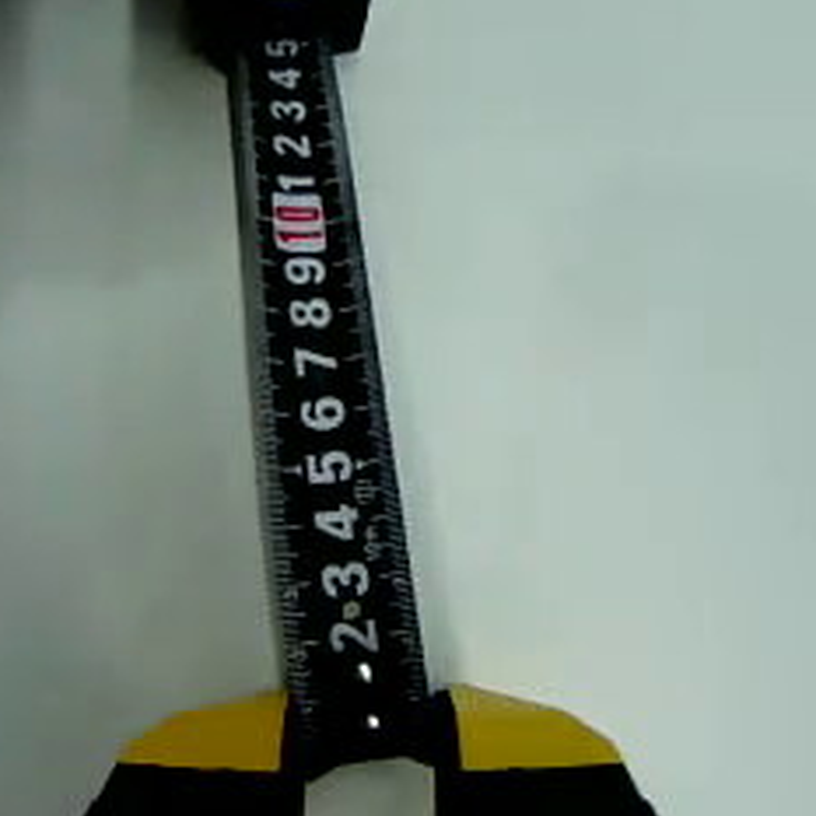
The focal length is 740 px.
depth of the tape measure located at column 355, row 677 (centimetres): 10.9
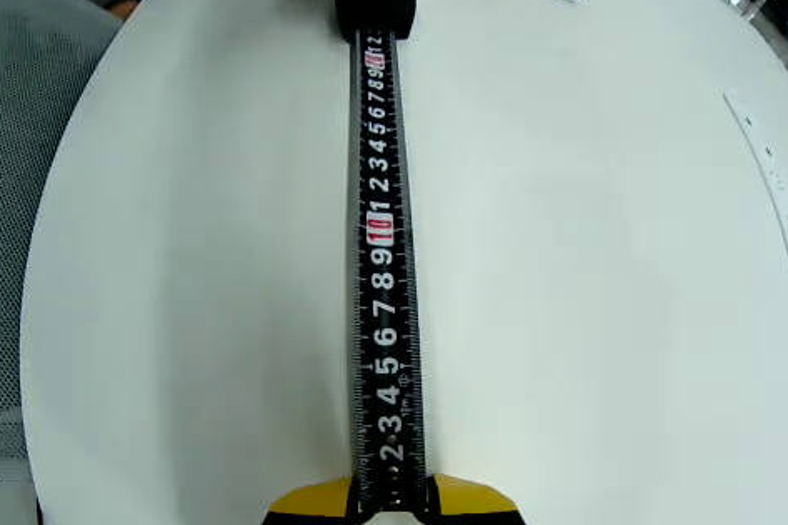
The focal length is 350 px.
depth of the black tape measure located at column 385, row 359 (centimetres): 12.0
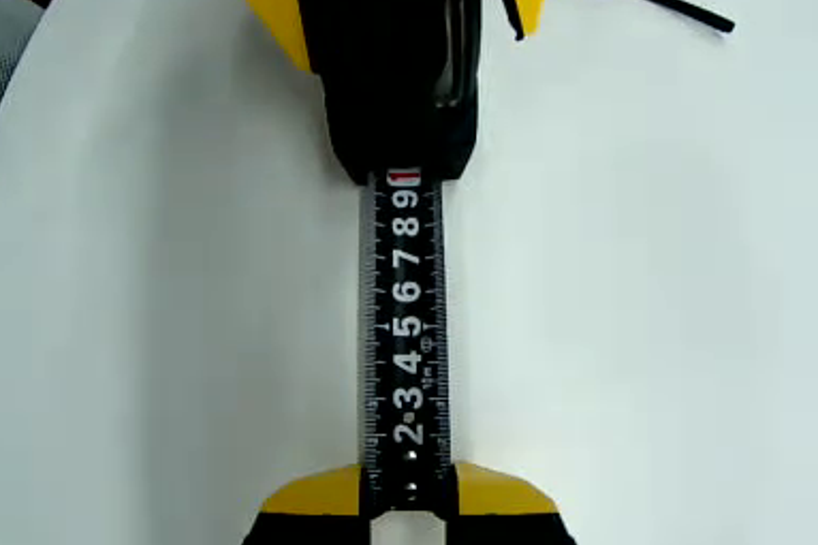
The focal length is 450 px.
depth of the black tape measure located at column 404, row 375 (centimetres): 12.0
